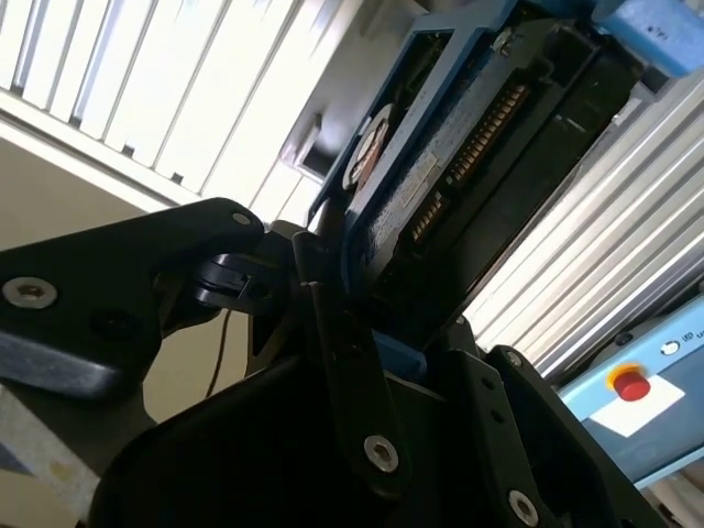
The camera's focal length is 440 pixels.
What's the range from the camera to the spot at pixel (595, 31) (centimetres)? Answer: 9 centimetres
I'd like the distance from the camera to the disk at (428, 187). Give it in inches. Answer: 4 inches
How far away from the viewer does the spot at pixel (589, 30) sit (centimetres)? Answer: 9 centimetres
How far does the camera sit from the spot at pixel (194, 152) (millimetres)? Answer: 342 millimetres
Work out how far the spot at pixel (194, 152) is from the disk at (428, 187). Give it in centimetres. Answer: 28 centimetres
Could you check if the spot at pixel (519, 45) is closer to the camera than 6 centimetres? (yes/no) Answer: no
